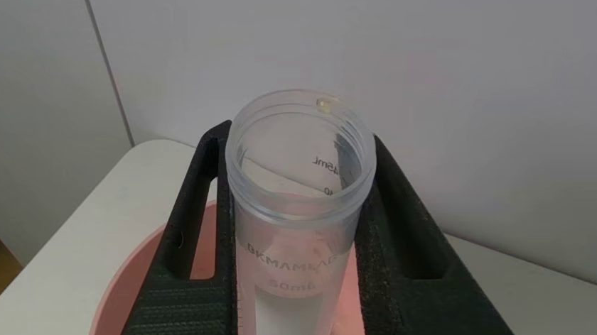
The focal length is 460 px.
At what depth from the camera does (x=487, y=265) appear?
308 millimetres

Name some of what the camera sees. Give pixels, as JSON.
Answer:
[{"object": "bowl", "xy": [111, 321]}]

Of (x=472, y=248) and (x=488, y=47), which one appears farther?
(x=472, y=248)

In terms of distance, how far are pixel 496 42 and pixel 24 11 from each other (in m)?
0.306

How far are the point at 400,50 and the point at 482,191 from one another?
0.108 m

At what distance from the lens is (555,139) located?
24.5 cm

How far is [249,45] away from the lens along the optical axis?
0.265 metres

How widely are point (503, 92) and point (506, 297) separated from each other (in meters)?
0.133

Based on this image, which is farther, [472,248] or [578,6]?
[472,248]

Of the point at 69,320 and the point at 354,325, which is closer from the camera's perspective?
the point at 354,325

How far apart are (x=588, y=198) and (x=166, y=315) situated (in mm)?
262

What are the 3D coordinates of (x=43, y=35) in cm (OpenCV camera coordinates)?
(-19.0, -9.8, 31.9)

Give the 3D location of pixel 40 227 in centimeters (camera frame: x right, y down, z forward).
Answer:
(-38.7, 9.1, 65.2)

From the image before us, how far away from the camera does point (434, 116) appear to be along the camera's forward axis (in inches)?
10.17

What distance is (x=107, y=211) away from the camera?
0.327 meters

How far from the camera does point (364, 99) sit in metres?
0.266

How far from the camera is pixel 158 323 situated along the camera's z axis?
7.0 cm

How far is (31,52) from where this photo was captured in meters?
0.340
